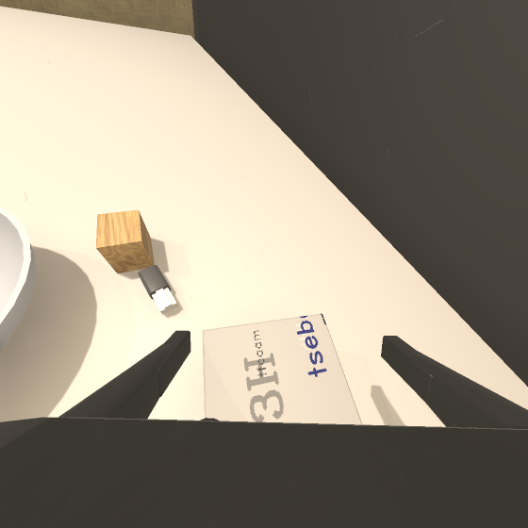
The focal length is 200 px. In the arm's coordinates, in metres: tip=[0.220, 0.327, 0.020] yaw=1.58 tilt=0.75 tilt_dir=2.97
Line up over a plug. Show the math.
Plug: at (157, 288)
Spot straight below the gripper: (282, 346)
Gap right in the picture ~ -0.080 m
Gap up in the picture ~ 0.045 m
Picture right, in the arm's axes = (cos(yaw), sin(yaw)) = (cos(1.58), sin(1.58)) = (-0.009, 1.000)
Picture up, in the arm's axes = (-sin(yaw), cos(yaw)) = (-1.000, -0.009)
Move = gap right * picture right + gap up * picture up = -0.080 * (-0.009, 1.000) + 0.045 * (-1.000, -0.009) = (-0.044, -0.080) m
New position = tip + move = (0.220, 0.327) + (-0.044, -0.080) = (0.176, 0.247) m
Length of the move = sqrt((-0.044)**2 + (-0.080)**2) = 0.091 m
Already lined up (within 0.02 m)? 0.091 >= 0.02, so no
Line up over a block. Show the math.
Block: at (124, 240)
Spot straight below the gripper: (282, 346)
Gap right in the picture ~ -0.103 m
Gap up in the picture ~ 0.068 m
Picture right, in the arm's axes = (cos(yaw), sin(yaw)) = (cos(1.58), sin(1.58)) = (-0.009, 1.000)
Picture up, in the arm's axes = (-sin(yaw), cos(yaw)) = (-1.000, -0.009)
Move = gap right * picture right + gap up * picture up = -0.103 * (-0.009, 1.000) + 0.068 * (-1.000, -0.009) = (-0.067, -0.104) m
New position = tip + move = (0.220, 0.327) + (-0.067, -0.104) = (0.153, 0.223) m
Length of the move = sqrt((-0.067)**2 + (-0.104)**2) = 0.124 m
Already lined up (within 0.02 m)? 0.124 >= 0.02, so no
